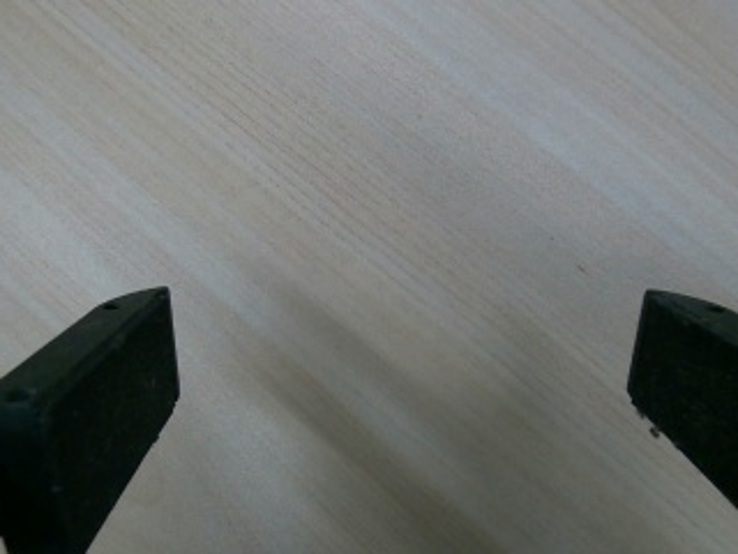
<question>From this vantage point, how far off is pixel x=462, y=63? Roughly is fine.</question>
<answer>approx. 5 inches</answer>
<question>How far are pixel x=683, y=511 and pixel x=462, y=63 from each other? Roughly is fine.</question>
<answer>approx. 5 inches</answer>
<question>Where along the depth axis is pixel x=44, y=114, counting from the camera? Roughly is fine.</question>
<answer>approx. 5 inches</answer>
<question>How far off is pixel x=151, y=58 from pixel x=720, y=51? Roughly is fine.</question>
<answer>approx. 6 inches</answer>
